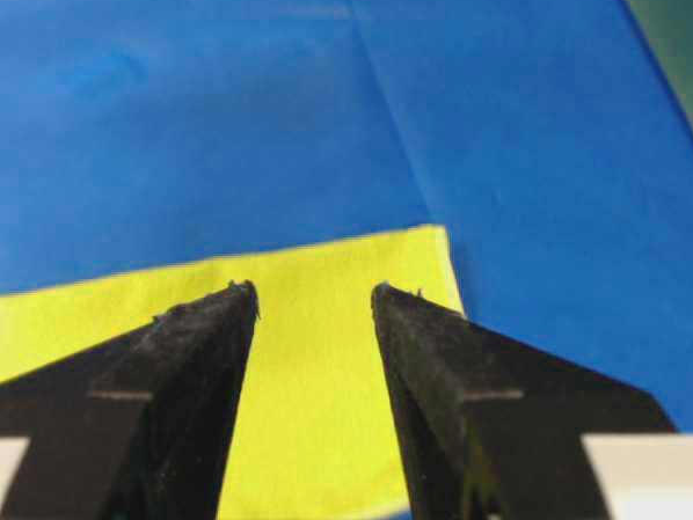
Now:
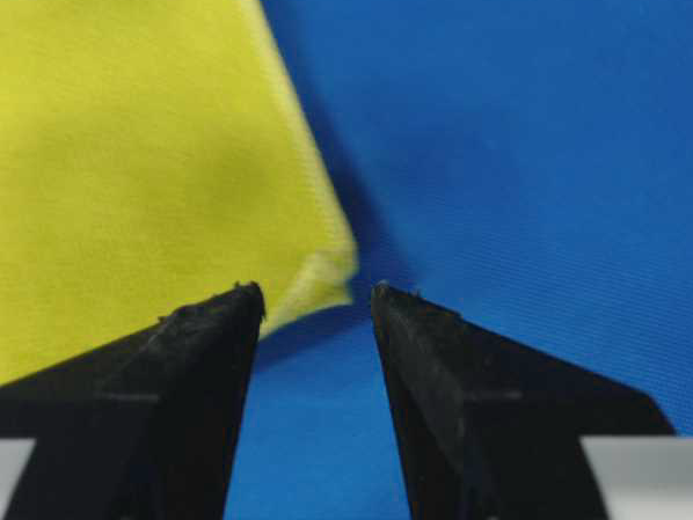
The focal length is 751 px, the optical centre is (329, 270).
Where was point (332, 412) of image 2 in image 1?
out of view
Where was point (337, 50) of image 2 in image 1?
[498, 329]
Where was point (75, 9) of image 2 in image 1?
[335, 271]
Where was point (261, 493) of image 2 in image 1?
out of view
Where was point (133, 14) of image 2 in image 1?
[371, 281]
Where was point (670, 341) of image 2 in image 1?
out of view
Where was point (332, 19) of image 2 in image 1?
[496, 308]
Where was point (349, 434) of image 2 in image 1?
out of view
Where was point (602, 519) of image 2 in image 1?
on the gripper
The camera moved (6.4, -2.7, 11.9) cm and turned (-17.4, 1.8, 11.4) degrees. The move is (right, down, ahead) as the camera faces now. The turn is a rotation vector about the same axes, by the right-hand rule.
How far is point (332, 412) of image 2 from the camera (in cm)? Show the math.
In image 1: out of view, so can't triangulate
Depth by eye ≈ 22.4 cm
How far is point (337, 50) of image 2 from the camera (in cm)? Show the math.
In image 1: (498, 329)
Lens distortion: small
Corrected for the turn = (498, 329) rotated by (17.4, -1.8, -11.4) degrees = (463, 66)
Disparity in x = 463 − 337 = 126 px
Pixels from centre = 463 − 329 = 134 px
Depth = (focal length × move right − pixels from centre × move ahead) ÷ disparity = (751 × 6.4 − 134 × 11.9) ÷ 126 = (4806.4 − 1594.6) ÷ 126 = 3211.8 ÷ 126 = 25.5 cm
